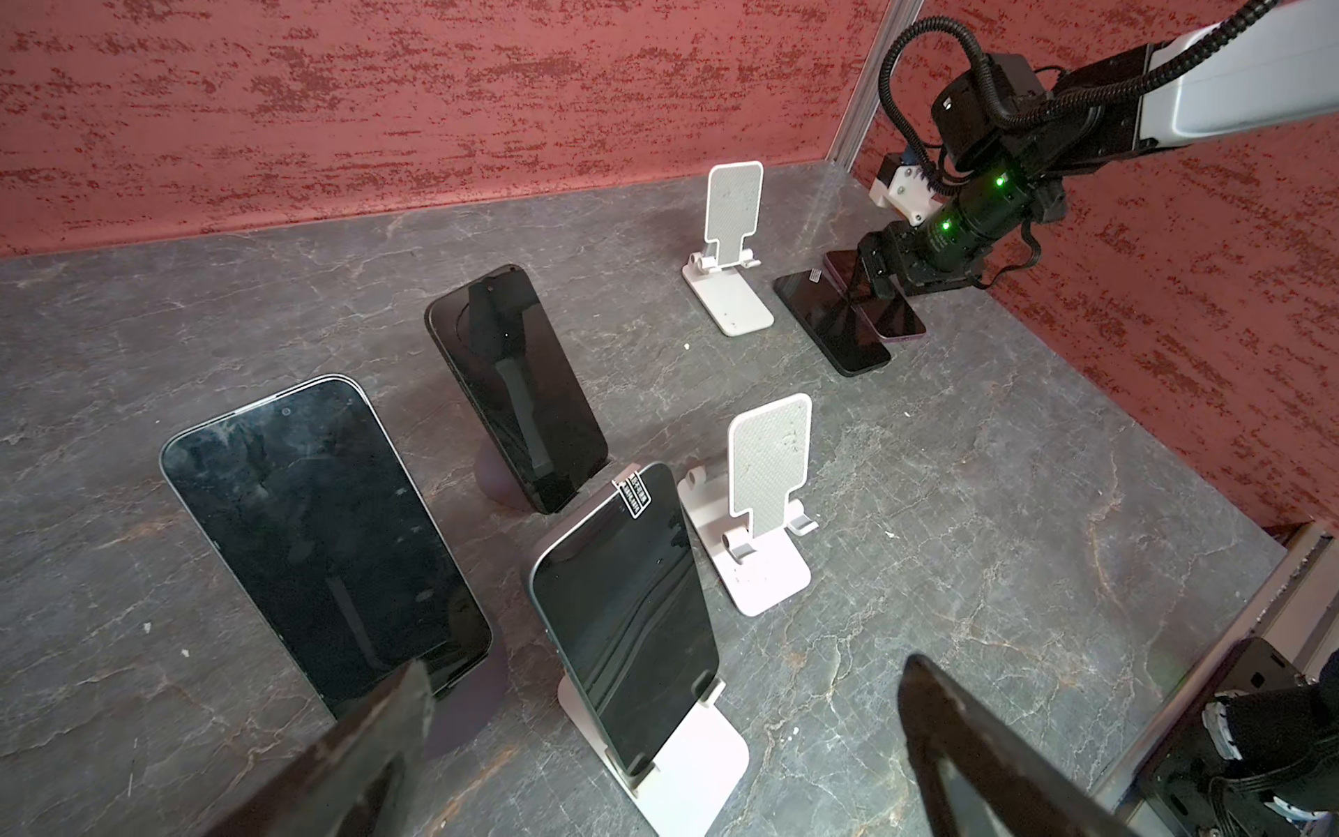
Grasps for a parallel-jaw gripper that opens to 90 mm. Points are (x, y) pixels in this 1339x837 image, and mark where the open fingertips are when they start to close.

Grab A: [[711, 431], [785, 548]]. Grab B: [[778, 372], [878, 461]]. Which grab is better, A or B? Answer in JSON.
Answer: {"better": "A", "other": "misses"}

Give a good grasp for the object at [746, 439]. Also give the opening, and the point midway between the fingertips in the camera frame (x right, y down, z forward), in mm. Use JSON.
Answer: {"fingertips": [[701, 428], [806, 538]], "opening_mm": 90, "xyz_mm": [54, 38, 293]}

